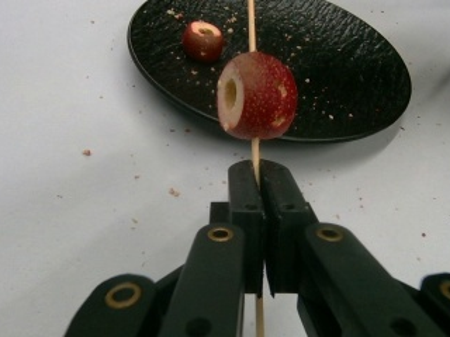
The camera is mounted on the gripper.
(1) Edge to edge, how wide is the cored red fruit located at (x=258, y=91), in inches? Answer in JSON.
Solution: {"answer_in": 0.9}
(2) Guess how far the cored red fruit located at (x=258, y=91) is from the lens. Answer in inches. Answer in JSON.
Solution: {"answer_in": 3.2}
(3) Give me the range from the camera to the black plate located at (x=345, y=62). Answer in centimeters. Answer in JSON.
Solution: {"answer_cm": 24.4}
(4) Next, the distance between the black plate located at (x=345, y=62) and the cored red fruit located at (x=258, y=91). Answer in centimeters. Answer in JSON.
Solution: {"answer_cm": 19.6}
